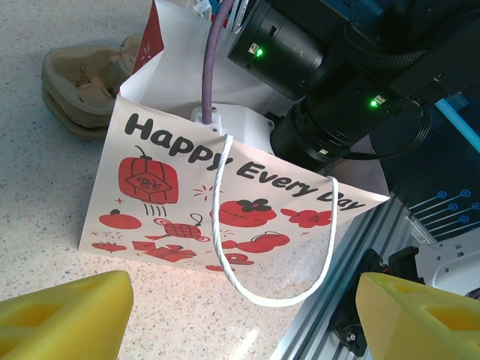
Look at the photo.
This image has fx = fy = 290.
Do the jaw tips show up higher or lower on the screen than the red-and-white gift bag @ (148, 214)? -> lower
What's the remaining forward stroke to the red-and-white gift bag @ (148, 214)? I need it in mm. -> 149 millimeters
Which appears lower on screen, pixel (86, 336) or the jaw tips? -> pixel (86, 336)
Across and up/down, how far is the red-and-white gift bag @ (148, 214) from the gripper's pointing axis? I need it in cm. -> left: 8.5 centimeters; down: 7.3 centimeters
